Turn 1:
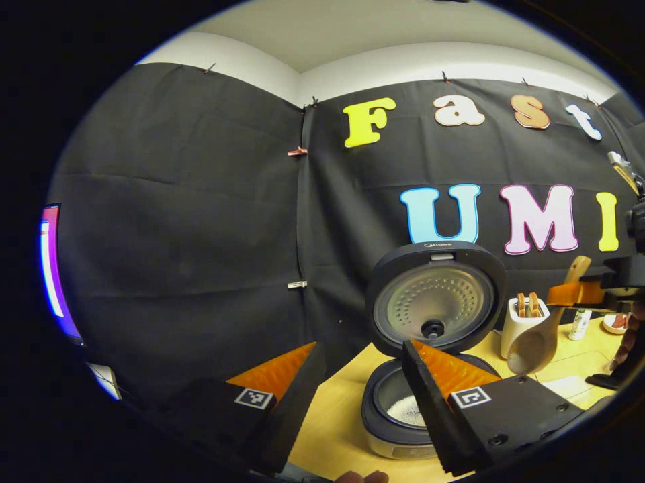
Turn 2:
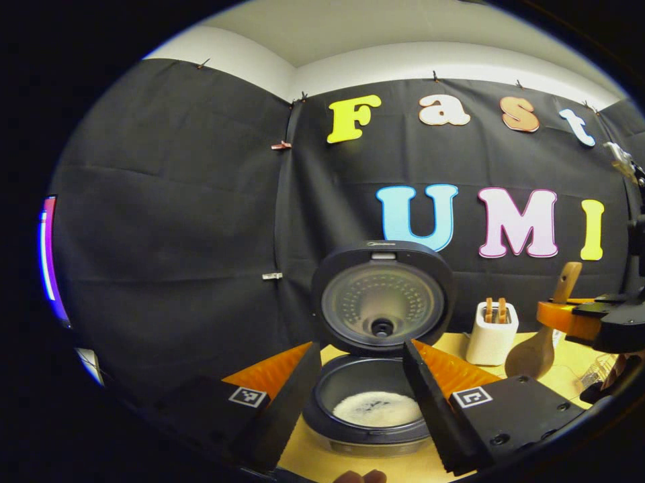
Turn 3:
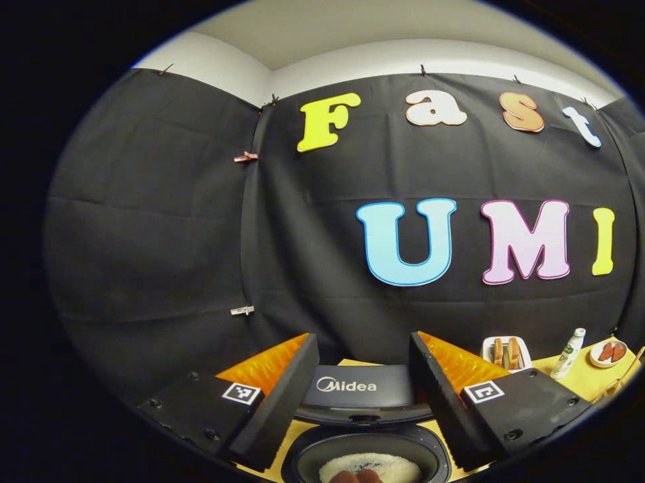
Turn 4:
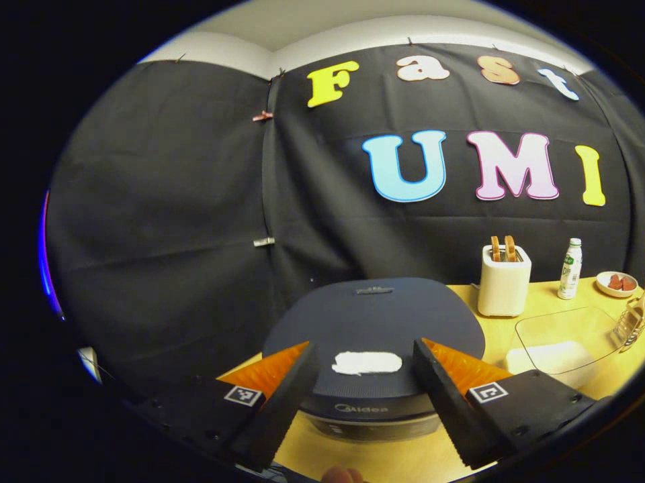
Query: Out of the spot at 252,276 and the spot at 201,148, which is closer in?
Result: The spot at 201,148
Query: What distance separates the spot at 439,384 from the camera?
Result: Approx. 2.9 in
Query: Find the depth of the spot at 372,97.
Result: Approx. 28.1 in
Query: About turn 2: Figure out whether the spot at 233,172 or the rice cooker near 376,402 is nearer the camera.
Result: The rice cooker near 376,402
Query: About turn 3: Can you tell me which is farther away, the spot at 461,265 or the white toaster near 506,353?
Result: The spot at 461,265
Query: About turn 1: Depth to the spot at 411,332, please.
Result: Approx. 12.9 in
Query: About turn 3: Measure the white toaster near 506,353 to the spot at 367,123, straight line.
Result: Approx. 38.6 in
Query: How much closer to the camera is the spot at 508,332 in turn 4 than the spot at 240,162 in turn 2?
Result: 22.3 in
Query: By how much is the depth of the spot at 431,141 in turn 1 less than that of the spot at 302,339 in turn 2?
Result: 9.8 in
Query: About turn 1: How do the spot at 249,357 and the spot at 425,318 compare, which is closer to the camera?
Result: The spot at 425,318
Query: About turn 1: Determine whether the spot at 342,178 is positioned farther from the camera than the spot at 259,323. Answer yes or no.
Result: Yes
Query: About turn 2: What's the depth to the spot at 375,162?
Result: Approx. 33.6 in
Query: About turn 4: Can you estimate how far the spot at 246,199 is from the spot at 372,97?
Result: Approx. 29.6 in
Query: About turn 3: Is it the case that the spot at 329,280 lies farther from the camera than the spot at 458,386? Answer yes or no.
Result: Yes
